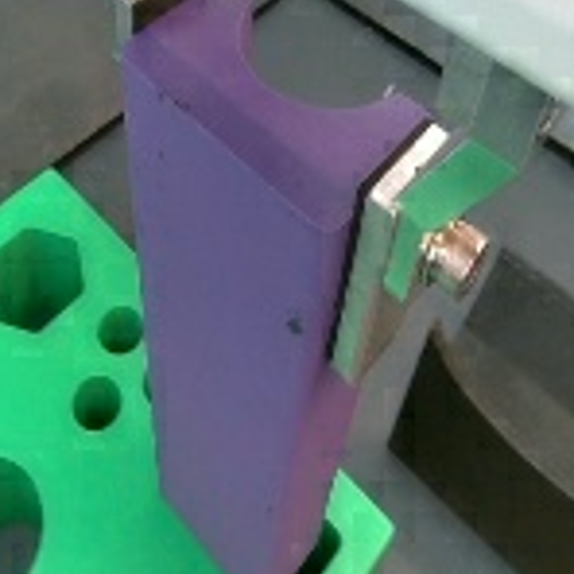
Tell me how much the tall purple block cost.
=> The photo can't show what the purple block cost, so I can't tell.
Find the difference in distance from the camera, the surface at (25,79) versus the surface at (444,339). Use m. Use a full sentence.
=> Compared with the surface at (444,339), the surface at (25,79) is farther from the lens by 0.109 m.
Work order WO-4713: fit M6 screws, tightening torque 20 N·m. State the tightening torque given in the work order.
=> 20 N·m
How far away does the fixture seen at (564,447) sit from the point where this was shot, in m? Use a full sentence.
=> The picture puts the fixture seen at (564,447) at a depth of 0.328 m.
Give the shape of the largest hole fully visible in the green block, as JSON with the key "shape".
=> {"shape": "hexagon"}
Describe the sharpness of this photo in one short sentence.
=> The photo is somewhat soft and low in resolution, with fine details blurred.
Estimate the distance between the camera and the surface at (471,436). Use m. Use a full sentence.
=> The z-distance from the camera to the surface at (471,436) is 0.280 m.
